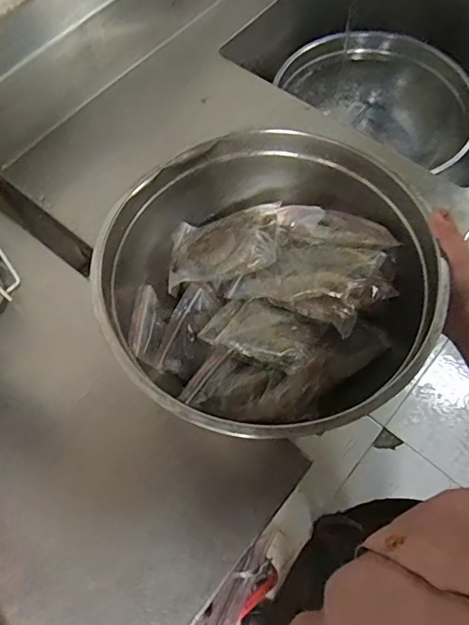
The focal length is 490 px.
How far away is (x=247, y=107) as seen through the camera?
75.4cm

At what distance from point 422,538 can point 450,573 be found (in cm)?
4.6

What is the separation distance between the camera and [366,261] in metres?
0.49

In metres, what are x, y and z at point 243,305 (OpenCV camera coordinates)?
(0.009, -0.007, 0.515)

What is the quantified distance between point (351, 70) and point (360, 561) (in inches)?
38.81

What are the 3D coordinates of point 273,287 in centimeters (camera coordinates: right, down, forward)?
(4.0, -2.5, 49.7)

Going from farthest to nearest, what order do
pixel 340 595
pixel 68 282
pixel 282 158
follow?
pixel 68 282 > pixel 282 158 > pixel 340 595

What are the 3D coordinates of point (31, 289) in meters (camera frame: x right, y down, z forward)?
(-0.304, -0.034, 0.739)

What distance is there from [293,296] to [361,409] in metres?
0.13

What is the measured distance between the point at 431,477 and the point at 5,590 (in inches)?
46.66

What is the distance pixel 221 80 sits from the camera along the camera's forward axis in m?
0.77

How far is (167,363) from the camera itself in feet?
1.74

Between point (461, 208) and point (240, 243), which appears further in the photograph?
point (461, 208)

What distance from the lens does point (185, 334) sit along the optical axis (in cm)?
53.5

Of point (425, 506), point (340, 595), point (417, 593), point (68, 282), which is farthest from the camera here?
point (68, 282)

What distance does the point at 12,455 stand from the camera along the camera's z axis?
626mm

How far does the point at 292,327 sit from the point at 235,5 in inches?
27.68

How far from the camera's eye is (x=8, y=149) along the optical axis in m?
0.68

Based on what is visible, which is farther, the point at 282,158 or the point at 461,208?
the point at 461,208

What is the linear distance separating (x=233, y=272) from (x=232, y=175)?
143mm

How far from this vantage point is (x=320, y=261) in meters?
0.51

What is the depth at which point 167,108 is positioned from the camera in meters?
0.77

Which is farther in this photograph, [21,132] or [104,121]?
[104,121]
